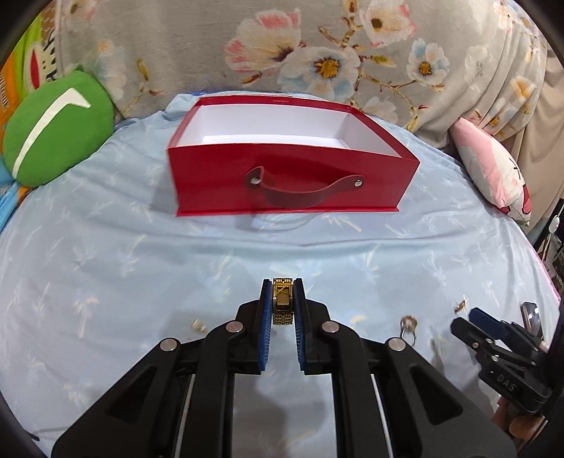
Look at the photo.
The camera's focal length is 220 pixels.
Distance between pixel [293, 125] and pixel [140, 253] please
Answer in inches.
Looks like 15.0 in.
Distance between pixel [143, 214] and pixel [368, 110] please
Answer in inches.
Looks like 25.4 in.
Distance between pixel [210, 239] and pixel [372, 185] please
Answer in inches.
Looks like 8.5 in.
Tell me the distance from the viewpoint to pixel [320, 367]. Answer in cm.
It's about 6.2 cm away.
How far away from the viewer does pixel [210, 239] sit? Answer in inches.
8.7 in from the camera.
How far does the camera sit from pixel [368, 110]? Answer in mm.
It's roughly 554 mm from the lens.
